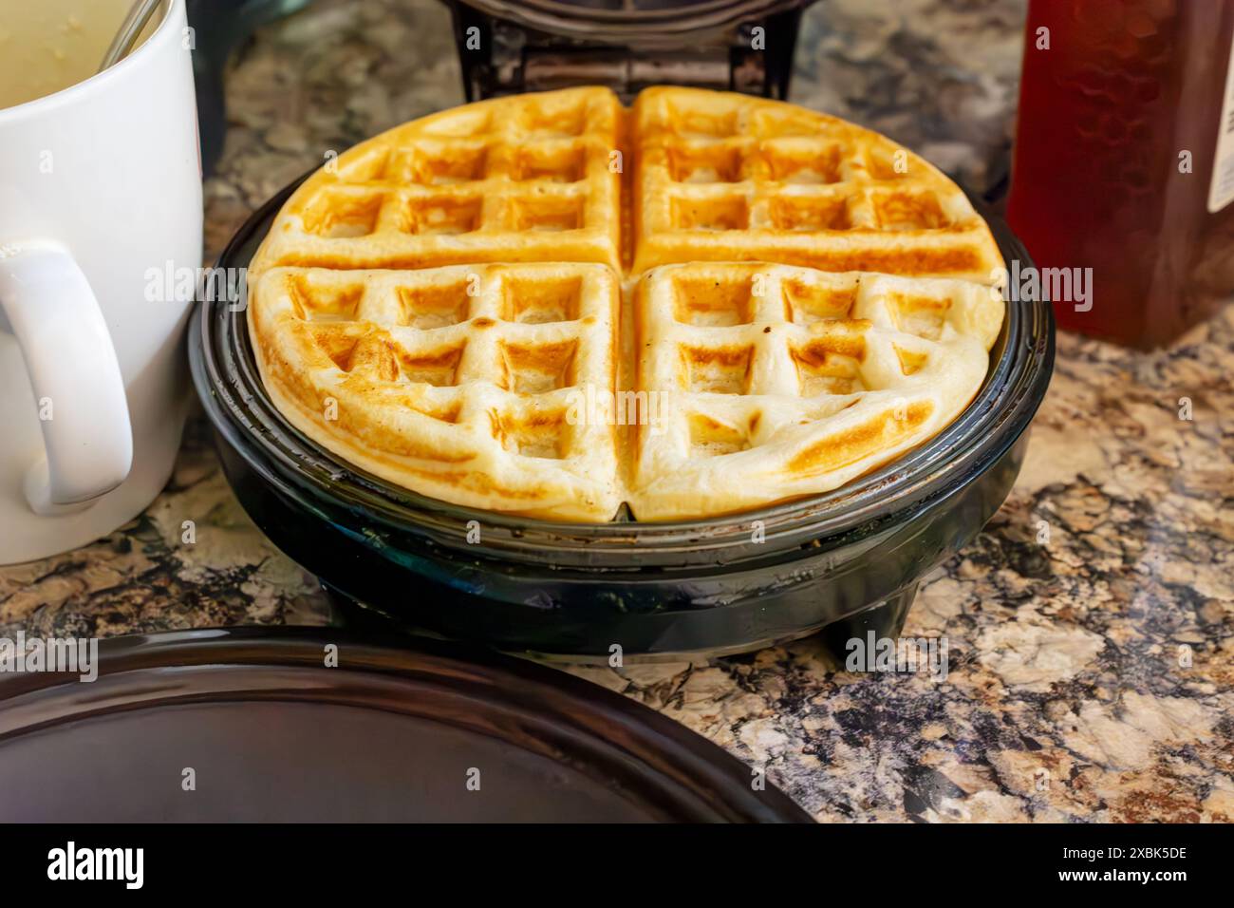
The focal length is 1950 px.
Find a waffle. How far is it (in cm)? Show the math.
Pixel: (600, 353)
Endpoints: (248, 311), (1000, 304)
Span in pixels = sqrt((1000 - 248)**2 + (311 - 304)**2) = 752 px
True span ~ 18.0 cm
Distance from the camera = focal length * true span / span in pixels = 1950 * 18.0 / 752 = 46.7 cm
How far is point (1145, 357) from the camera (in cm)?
54.1
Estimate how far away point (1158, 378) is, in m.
0.534
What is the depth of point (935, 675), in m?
0.444
